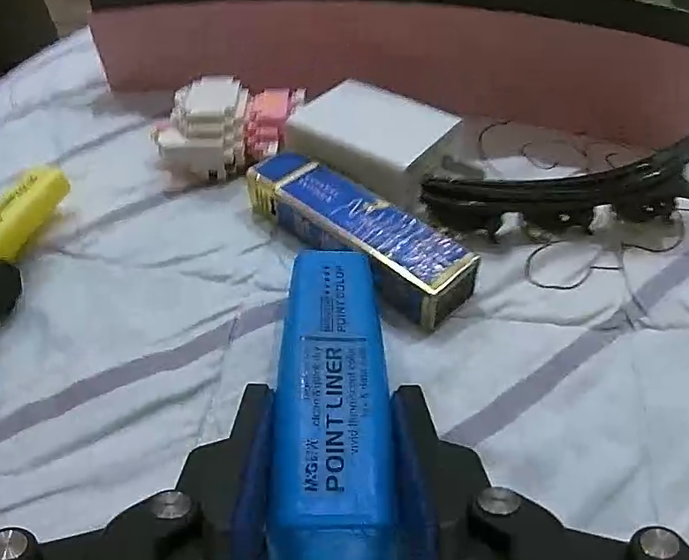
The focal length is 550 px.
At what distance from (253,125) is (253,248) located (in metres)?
0.051

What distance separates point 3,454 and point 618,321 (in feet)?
0.554

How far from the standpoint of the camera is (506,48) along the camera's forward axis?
0.179 m

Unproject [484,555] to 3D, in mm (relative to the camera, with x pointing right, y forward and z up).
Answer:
(20, 68, -39)

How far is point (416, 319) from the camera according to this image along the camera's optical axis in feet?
0.462

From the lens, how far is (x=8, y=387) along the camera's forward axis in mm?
134

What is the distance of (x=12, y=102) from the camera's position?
0.257m

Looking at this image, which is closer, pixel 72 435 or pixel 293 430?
pixel 293 430

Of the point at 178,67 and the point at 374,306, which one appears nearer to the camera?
the point at 374,306

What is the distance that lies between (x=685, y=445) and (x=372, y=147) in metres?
0.123

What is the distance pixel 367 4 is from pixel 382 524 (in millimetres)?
174

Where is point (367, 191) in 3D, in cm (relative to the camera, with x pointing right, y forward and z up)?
(0.7, 16.0, 2.6)

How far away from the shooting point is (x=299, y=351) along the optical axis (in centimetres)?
11.6

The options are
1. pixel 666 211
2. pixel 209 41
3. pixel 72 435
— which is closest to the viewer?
pixel 72 435

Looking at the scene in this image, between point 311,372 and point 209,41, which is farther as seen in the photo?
point 209,41

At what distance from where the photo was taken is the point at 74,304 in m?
0.154

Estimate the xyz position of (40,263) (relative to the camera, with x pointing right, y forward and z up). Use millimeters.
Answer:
(-105, 168, 5)

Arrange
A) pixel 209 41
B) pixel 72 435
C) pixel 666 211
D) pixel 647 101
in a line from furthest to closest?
pixel 209 41 → pixel 647 101 → pixel 666 211 → pixel 72 435

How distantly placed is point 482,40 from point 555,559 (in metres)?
0.173

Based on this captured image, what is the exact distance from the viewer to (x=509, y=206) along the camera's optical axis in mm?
154

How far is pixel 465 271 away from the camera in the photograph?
0.137 metres

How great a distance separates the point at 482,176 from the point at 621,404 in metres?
0.092

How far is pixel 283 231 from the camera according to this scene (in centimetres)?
16.9
